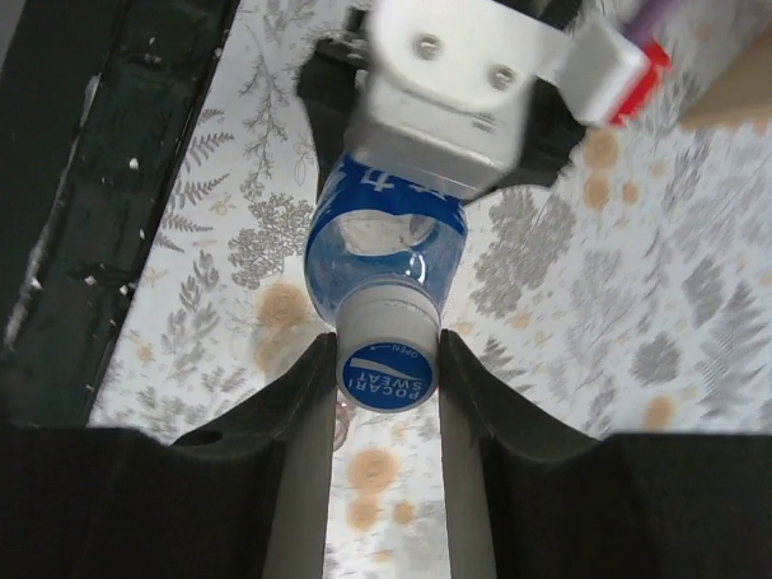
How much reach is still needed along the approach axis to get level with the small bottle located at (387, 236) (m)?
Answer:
0.033 m.
